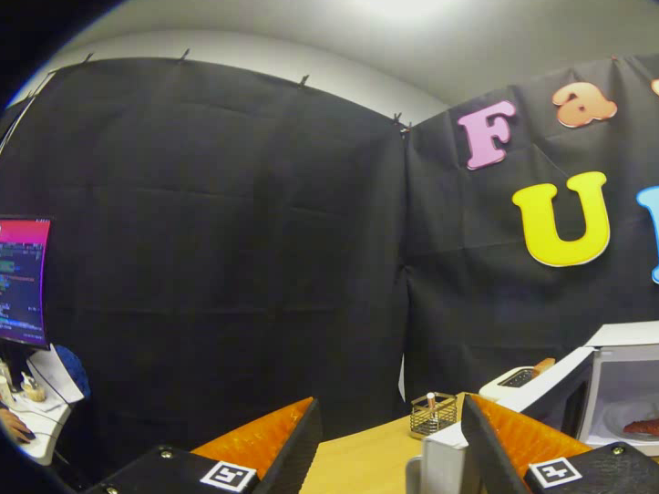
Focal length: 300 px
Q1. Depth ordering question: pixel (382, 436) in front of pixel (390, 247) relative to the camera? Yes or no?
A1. Yes

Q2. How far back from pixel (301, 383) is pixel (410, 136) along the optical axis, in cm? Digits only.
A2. 52.7

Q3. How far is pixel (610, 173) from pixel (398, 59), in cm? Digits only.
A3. 210.6

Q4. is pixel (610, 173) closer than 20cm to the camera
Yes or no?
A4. No

